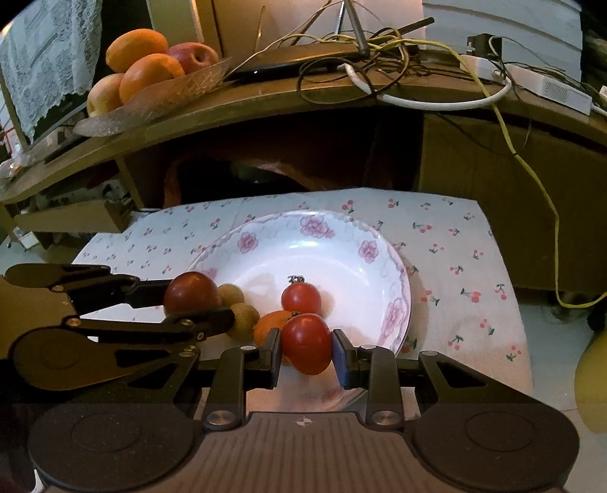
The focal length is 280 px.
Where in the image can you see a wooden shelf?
(265,103)

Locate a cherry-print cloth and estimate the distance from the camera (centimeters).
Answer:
(455, 258), 22.1 centimeters

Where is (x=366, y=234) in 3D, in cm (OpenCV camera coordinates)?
(4.7, -2.5, 21.6)

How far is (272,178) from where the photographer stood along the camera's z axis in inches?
15.34

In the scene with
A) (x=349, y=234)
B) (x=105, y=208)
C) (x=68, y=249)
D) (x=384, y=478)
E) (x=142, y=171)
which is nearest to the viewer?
(x=384, y=478)

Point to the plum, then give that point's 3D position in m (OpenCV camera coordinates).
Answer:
(192,292), at (-0.072, 0.016, 0.168)

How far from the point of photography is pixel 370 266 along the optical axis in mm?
211

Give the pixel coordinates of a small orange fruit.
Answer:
(269, 324)

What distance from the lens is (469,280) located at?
20.3cm

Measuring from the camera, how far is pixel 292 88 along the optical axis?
9.40 inches

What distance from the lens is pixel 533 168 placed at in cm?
21.3

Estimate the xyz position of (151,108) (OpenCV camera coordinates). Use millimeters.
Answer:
(-174, -179, 246)

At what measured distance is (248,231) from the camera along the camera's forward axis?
25.0 cm

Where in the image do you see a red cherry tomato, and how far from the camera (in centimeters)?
(306, 341), 12.8 centimeters

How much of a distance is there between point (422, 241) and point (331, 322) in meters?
0.12

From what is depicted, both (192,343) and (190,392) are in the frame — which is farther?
(192,343)

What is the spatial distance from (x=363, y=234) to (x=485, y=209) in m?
0.18

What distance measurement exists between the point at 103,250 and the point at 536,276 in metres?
0.65

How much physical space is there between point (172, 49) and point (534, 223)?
20.12 inches

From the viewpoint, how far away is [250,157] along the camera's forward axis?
1.115 ft

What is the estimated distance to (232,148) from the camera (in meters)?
0.36
